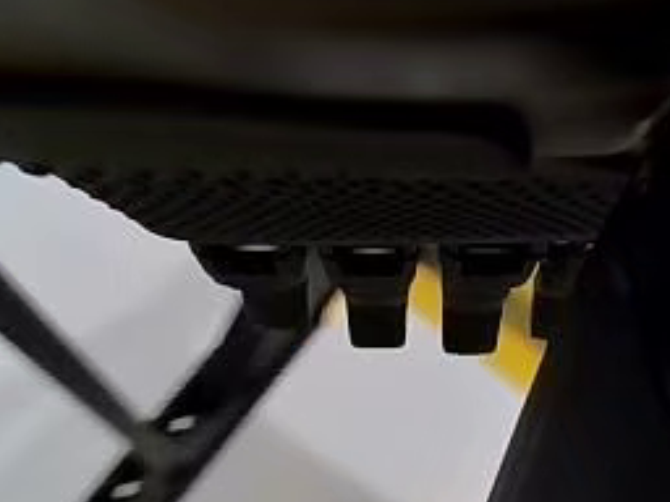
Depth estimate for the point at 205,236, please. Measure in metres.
approximately 0.093m

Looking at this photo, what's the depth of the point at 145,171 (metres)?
approximately 0.073m

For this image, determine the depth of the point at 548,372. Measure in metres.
approximately 0.064m

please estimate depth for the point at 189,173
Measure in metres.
approximately 0.073m

